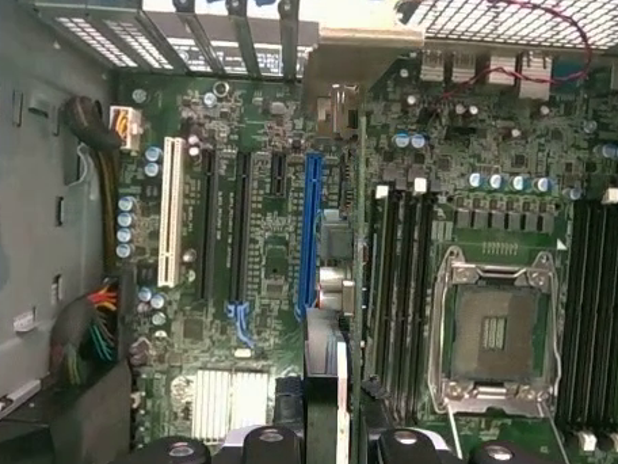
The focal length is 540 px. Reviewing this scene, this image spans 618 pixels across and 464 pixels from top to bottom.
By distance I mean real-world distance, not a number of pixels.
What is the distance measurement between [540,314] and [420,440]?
0.815ft

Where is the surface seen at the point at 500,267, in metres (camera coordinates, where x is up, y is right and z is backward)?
(-0.022, 0.116, -0.323)

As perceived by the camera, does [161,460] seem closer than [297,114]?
Yes

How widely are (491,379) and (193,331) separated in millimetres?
183

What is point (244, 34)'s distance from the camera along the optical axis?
234 millimetres

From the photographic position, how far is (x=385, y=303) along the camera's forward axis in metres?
0.322

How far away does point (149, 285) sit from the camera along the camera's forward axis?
31.5 centimetres

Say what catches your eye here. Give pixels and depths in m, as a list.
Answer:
- motherboard [510, 168]: 0.322 m
- CPU socket [493, 330]: 0.325 m
- gpu [340, 434]: 0.130 m

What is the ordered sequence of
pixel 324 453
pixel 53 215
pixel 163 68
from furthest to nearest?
1. pixel 163 68
2. pixel 53 215
3. pixel 324 453

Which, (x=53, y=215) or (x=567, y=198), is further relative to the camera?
(x=567, y=198)

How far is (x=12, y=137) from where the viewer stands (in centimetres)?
21.1

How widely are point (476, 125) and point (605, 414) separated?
0.639 ft

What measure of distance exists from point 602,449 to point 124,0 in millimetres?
349

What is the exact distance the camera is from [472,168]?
1.053ft

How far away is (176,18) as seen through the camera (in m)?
0.216

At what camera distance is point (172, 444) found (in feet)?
0.331

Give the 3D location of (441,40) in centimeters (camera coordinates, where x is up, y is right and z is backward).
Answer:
(10.2, 7.0, -28.2)

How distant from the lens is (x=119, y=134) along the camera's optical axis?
28.0cm
